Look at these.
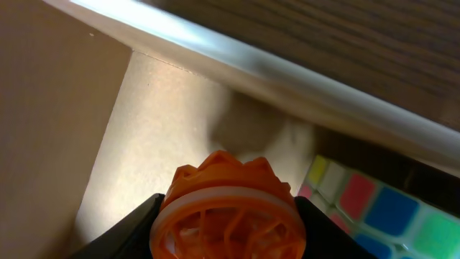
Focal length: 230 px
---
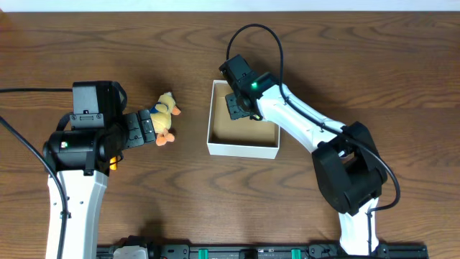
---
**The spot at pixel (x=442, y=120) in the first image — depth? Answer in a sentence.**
The spot at pixel (x=442, y=120) in the first image sits 137 mm from the camera.

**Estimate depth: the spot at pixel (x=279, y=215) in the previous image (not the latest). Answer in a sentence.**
The estimated depth of the spot at pixel (x=279, y=215) in the previous image (not the latest) from the camera is 71 mm.

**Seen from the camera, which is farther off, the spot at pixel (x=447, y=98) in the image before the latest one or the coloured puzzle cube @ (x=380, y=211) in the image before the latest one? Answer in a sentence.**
Depth comparison of the spot at pixel (x=447, y=98) in the image before the latest one and the coloured puzzle cube @ (x=380, y=211) in the image before the latest one: the farther is the spot at pixel (x=447, y=98) in the image before the latest one.

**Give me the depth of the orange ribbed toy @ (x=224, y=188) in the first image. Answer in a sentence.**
Measured from the camera, the orange ribbed toy @ (x=224, y=188) in the first image is 73 mm away.

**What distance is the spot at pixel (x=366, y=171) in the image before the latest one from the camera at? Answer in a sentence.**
The spot at pixel (x=366, y=171) in the image before the latest one sits 139 mm from the camera.

